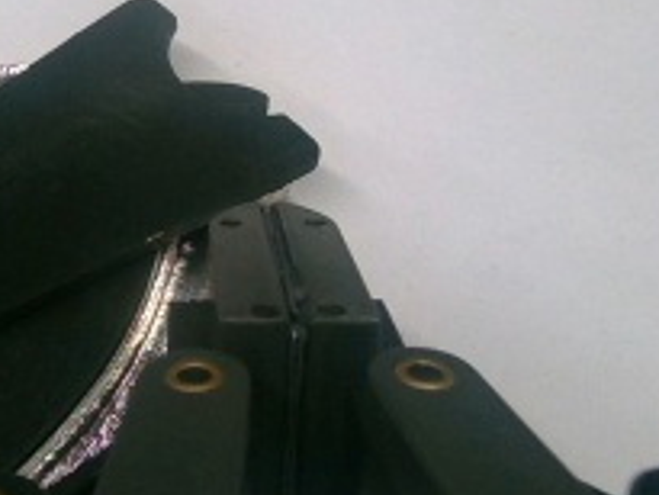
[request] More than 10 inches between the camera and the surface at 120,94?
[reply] no
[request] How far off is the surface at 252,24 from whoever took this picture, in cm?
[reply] 19.5 centimetres
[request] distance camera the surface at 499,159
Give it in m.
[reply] 0.176 metres
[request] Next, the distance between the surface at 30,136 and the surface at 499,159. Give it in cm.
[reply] 10.9 centimetres
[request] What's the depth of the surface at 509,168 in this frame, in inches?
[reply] 6.9 inches
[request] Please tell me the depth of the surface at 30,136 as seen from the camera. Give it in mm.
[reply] 132 millimetres
